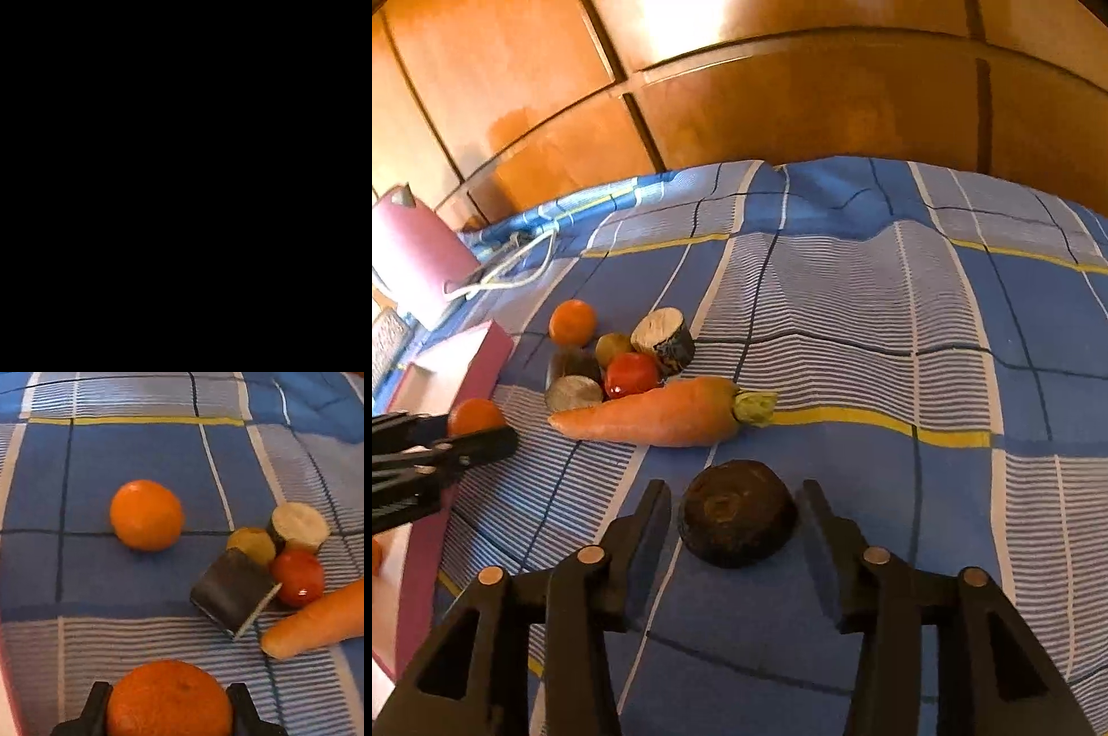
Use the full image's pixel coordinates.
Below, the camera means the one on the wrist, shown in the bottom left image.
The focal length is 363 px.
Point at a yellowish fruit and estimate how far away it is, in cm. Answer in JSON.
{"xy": [250, 542], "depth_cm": 17.3}
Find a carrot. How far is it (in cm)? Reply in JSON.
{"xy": [338, 613], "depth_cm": 15.7}
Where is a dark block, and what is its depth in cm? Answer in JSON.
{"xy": [232, 592], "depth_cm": 14.9}
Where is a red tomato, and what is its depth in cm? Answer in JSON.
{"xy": [298, 577], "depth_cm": 16.7}
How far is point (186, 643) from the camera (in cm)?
16.3
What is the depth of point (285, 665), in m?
0.163
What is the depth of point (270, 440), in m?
0.249
